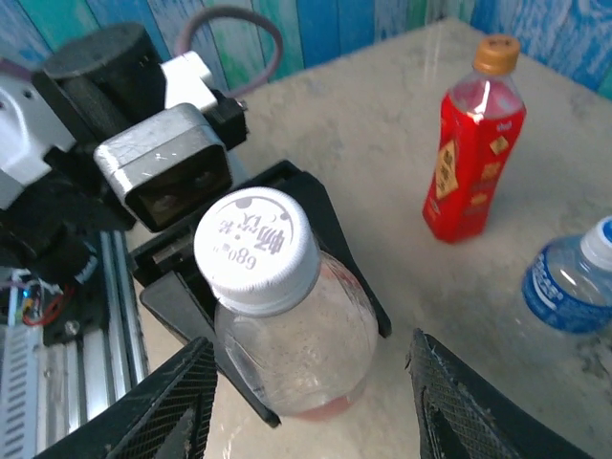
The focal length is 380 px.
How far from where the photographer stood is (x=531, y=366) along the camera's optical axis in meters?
0.34

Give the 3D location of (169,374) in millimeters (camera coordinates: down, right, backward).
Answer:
(28, -26, -72)

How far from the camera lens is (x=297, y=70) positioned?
76.5 cm

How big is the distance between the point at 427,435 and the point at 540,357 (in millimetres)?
332

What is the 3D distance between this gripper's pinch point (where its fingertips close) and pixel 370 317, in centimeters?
6.1

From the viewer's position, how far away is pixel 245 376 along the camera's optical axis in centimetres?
14.3

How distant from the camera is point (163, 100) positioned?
213 mm

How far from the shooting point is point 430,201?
419mm

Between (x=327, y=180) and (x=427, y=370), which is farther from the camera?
(x=327, y=180)

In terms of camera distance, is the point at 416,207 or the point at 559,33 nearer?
the point at 416,207

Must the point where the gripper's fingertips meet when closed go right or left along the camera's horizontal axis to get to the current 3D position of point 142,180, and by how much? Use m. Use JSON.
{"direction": "left", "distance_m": 0.057}

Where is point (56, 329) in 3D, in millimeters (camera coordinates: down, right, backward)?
(115, -281, -418)

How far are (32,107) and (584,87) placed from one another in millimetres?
713

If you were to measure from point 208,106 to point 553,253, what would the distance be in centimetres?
26.1

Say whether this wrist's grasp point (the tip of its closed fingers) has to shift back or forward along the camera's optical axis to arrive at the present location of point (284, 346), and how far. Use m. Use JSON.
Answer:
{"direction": "forward", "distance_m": 0.032}

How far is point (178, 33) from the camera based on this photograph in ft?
2.04

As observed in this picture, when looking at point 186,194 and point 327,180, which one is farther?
point 327,180

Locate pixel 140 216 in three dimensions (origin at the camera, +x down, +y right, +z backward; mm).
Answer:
(-4, -64, -144)

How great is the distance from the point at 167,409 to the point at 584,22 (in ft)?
2.41

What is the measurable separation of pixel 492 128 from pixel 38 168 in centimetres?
33.7

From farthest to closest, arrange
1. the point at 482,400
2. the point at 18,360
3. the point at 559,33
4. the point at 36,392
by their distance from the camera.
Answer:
the point at 559,33 → the point at 18,360 → the point at 36,392 → the point at 482,400

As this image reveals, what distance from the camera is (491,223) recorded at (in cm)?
43.9

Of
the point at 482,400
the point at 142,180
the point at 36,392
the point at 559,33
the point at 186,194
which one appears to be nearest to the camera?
the point at 482,400

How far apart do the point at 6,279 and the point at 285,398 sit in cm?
51.9

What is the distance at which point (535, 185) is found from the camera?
0.47 meters

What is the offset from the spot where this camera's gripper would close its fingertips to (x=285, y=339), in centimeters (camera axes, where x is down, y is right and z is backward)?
(0.5, -0.8, -3.0)

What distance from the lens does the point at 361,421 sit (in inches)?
13.02
